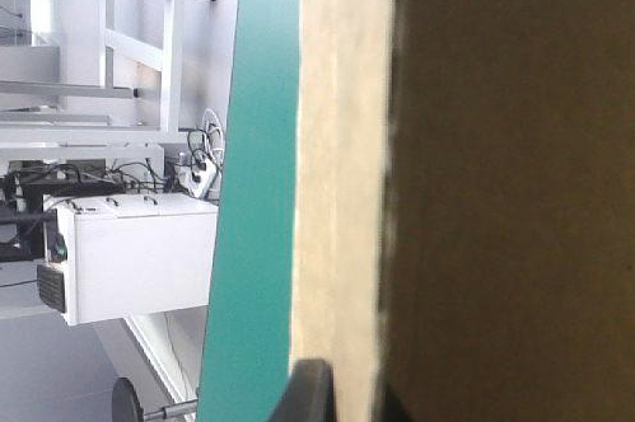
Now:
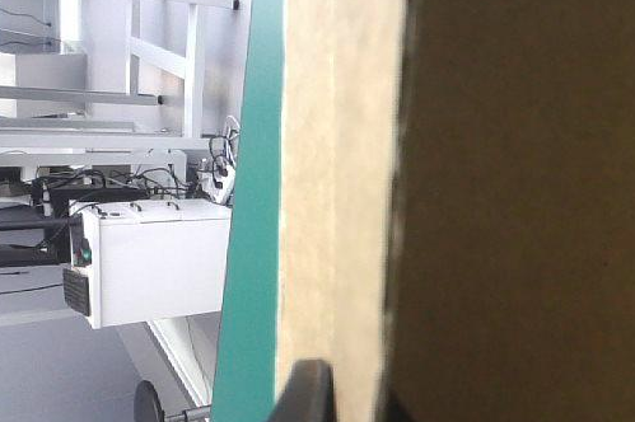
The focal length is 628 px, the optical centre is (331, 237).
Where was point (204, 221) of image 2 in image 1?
[183, 216]
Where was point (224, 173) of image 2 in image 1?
[203, 167]
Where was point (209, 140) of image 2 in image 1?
[187, 134]
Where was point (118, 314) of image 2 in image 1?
[95, 311]
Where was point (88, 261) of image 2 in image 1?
[63, 257]
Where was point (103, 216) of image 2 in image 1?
[79, 211]
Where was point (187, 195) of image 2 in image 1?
[165, 189]
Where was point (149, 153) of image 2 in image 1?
[125, 147]
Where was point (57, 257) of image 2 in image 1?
[31, 253]
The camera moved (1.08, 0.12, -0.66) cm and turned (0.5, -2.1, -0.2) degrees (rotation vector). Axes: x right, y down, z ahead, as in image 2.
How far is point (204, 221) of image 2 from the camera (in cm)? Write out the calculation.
In image 1: (183, 216)
Lens distortion: small
Without the rotation = (183, 216) rotated by (-0.5, 2.1, 0.2) degrees = (207, 221)
Disparity in x = 207 - 204 = 3 px, too small to triangulate
Estimated depth ≈ 254.5 cm
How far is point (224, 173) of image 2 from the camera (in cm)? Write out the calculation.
In image 1: (203, 167)
Lens distortion: small
Without the rotation = (203, 167) rotated by (-0.5, 2.1, 0.2) degrees = (227, 173)
Disparity in x = 227 - 224 = 3 px, too small to triangulate
Estimated depth ≈ 275.7 cm
